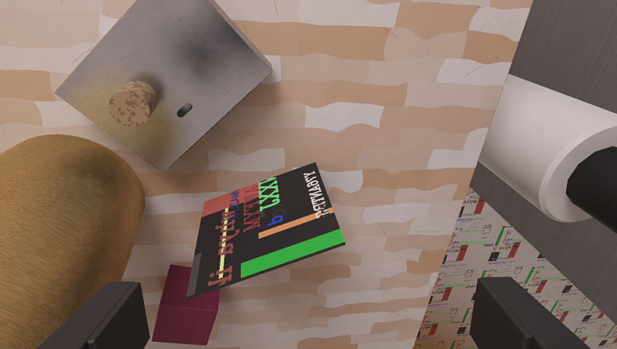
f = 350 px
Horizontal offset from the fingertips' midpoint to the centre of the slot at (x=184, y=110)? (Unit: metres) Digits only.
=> 0.050
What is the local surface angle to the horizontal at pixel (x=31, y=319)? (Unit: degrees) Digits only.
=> 90
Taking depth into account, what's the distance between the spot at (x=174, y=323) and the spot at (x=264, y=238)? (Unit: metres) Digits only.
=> 0.113
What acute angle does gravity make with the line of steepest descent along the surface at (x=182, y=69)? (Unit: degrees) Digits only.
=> 90
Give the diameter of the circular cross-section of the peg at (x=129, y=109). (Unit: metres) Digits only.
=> 0.018
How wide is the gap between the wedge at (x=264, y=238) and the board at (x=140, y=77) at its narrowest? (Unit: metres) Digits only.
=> 0.039
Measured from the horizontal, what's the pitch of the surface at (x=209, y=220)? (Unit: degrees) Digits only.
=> 90
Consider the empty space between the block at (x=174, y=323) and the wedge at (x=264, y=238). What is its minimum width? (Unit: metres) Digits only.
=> 0.032
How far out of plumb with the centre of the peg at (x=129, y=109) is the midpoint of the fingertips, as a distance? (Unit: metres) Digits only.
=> 0.073
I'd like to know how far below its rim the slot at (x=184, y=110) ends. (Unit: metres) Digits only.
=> 0.008
